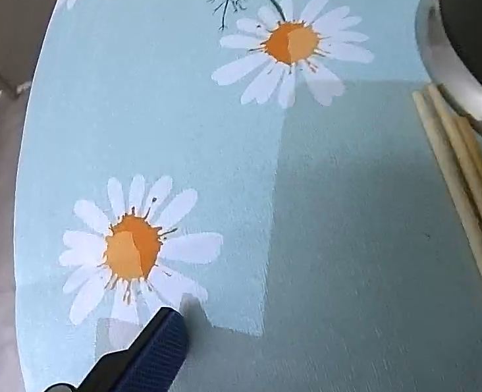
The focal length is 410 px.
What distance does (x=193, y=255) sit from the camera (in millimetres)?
129

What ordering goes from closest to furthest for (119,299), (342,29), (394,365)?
(394,365)
(119,299)
(342,29)

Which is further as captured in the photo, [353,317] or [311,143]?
[311,143]

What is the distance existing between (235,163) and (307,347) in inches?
2.53

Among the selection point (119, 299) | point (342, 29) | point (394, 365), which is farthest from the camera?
point (342, 29)

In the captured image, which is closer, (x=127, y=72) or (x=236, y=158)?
(x=236, y=158)

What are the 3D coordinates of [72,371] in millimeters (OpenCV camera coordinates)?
(-63, 59, 125)

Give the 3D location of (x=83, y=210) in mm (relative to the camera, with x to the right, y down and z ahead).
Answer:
(-60, 5, 146)

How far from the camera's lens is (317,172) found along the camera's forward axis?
131 millimetres

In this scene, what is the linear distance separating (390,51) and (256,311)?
0.353 ft

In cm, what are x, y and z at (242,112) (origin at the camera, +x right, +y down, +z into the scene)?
(0.0, -3.0, 14.5)

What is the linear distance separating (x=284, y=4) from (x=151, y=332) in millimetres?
139

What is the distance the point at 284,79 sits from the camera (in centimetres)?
14.7

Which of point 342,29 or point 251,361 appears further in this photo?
point 342,29

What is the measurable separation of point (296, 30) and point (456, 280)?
0.372 feet

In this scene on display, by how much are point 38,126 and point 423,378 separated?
0.181 meters

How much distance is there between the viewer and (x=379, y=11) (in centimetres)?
15.2

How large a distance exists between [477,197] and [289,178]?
6.2 centimetres

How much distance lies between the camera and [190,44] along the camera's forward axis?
0.165m

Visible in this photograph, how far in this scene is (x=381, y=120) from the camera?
0.132 metres

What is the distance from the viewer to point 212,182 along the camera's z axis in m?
0.138

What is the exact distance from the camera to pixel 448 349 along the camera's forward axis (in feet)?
0.331

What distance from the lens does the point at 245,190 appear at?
0.439 ft
